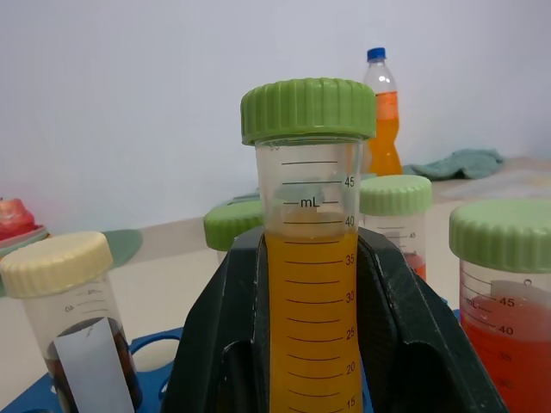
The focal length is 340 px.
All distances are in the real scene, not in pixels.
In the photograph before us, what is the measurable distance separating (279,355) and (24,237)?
0.51 m

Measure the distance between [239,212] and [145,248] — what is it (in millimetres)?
402

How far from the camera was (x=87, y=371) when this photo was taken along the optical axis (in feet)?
0.43

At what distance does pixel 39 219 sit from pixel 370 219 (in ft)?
1.95

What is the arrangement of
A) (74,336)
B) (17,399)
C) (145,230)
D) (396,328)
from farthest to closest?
(145,230) > (17,399) > (74,336) > (396,328)

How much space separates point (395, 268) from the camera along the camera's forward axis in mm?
74

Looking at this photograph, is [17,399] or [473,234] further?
[17,399]

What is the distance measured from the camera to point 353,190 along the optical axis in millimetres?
83

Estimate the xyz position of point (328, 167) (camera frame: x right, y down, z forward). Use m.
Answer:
(0.012, -0.009, 0.078)

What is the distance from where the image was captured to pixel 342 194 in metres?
0.08

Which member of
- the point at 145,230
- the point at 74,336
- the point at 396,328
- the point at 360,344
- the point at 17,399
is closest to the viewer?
the point at 396,328

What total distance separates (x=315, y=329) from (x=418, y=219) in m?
0.09

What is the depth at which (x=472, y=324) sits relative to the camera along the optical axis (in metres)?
0.10

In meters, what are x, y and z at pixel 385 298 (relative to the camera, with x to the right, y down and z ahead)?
(0.021, 0.018, 0.066)

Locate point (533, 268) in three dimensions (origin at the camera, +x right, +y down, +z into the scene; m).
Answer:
(0.070, 0.017, 0.091)

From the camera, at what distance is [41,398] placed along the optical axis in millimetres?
158

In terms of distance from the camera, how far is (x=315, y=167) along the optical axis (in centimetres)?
7.8

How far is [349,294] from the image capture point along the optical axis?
0.274 feet

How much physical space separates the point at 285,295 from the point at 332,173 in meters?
0.03

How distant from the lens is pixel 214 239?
12.7cm

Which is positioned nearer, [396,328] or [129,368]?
[396,328]

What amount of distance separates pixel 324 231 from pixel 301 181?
0.042 ft

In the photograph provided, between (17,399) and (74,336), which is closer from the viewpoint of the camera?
(74,336)
